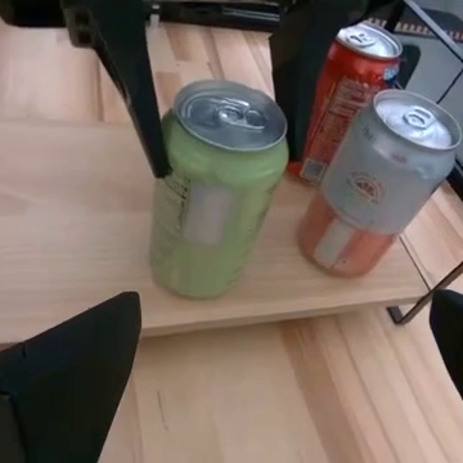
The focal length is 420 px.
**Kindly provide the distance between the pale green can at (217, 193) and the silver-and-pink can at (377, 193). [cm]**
10.2

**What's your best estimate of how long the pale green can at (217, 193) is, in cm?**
13.3

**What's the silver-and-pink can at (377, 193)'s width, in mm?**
64

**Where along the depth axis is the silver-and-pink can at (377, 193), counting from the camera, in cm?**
24.7

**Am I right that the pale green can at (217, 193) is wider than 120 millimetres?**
no

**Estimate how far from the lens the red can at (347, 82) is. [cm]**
29.2

